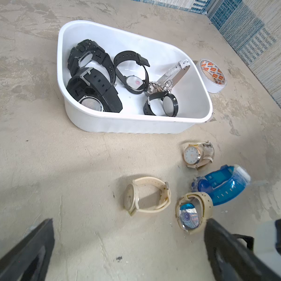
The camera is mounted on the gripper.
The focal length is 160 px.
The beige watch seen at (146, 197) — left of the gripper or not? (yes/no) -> No.
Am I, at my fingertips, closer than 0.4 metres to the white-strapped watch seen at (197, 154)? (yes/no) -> Yes.
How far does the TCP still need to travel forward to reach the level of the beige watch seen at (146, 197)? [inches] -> 3.9 inches.
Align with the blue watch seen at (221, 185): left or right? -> Right.
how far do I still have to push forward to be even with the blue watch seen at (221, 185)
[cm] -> 9.6 centimetres.
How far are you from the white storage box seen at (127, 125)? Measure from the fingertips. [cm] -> 13.2 centimetres.
